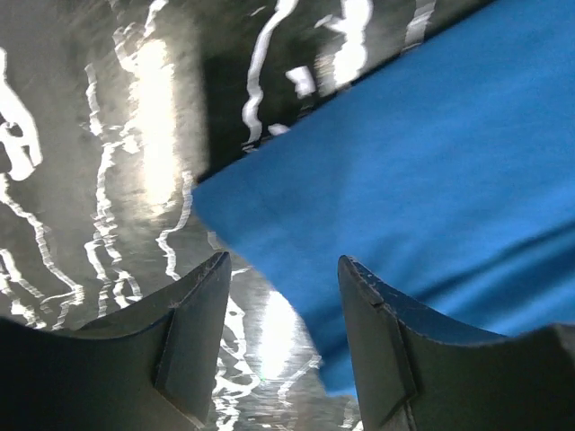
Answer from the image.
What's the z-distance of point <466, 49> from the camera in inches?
5.2
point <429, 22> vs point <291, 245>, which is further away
point <291, 245>
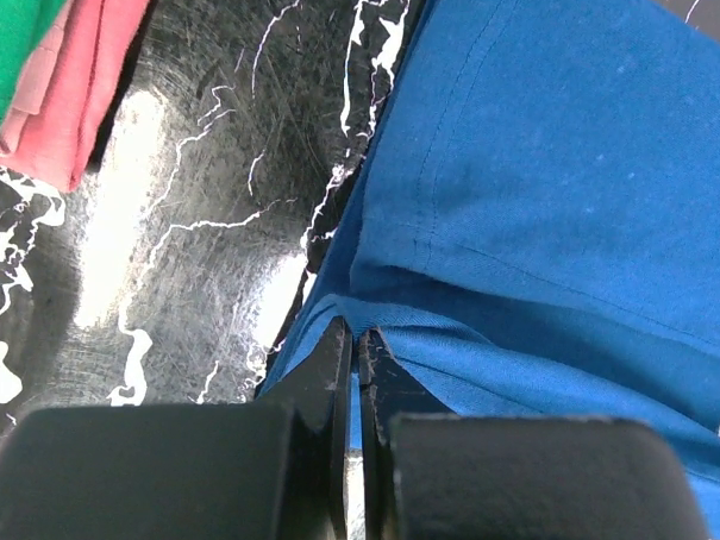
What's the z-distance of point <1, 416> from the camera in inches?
1.3
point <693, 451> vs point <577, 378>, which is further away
point <577, 378>
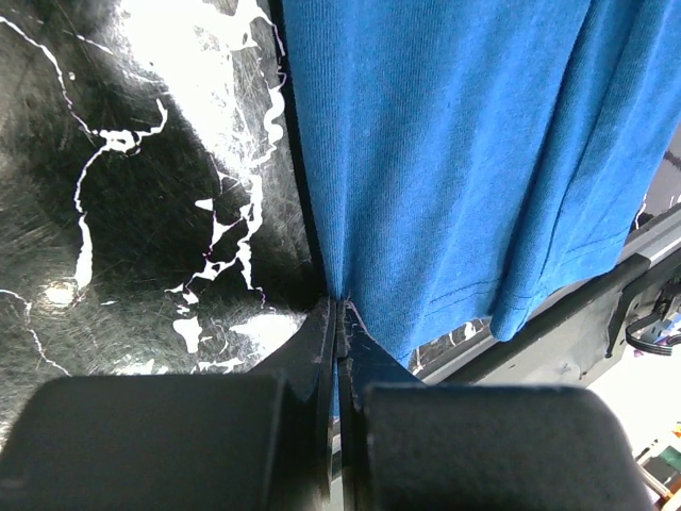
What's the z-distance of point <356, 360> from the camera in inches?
3.5
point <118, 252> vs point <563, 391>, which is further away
point <118, 252>
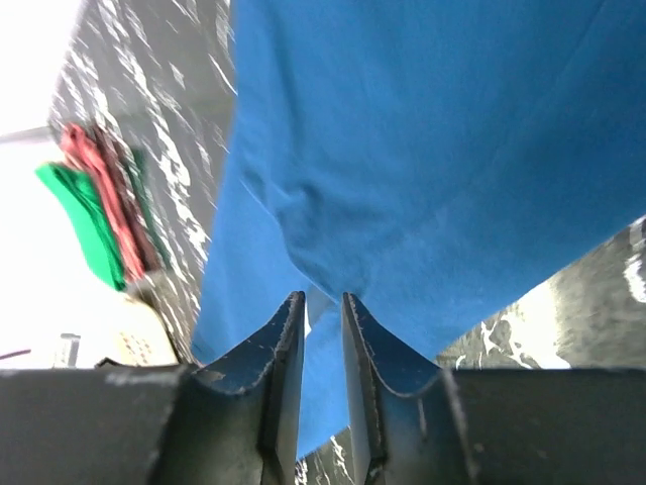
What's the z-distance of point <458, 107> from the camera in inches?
6.3
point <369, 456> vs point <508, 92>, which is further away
point <508, 92>
